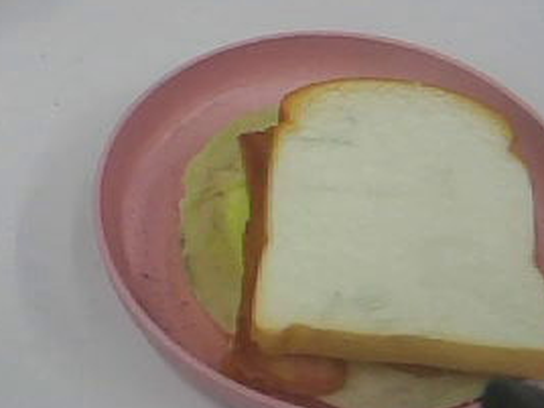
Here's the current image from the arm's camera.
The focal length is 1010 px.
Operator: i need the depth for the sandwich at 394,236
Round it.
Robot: 39 centimetres
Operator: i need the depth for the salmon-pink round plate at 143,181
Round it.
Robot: 45 centimetres
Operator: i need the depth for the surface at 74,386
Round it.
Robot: 39 centimetres
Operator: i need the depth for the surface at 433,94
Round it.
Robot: 44 centimetres
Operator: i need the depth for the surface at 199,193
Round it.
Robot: 43 centimetres
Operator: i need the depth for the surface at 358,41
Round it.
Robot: 50 centimetres
